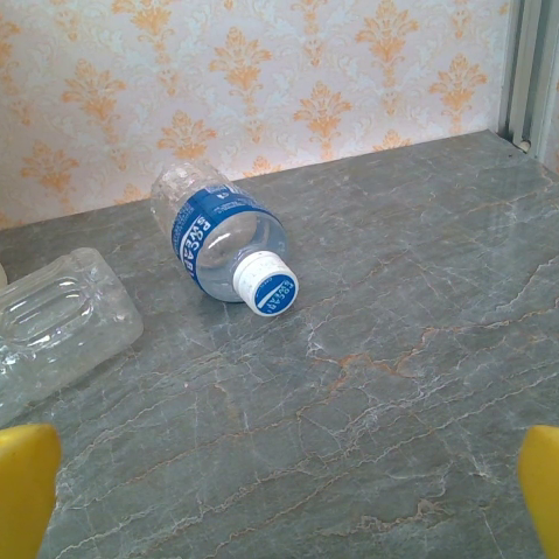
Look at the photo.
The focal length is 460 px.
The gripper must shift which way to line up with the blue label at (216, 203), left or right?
left
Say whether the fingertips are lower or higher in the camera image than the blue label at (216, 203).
lower
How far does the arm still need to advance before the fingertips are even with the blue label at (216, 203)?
19.3 centimetres
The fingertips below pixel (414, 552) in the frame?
no
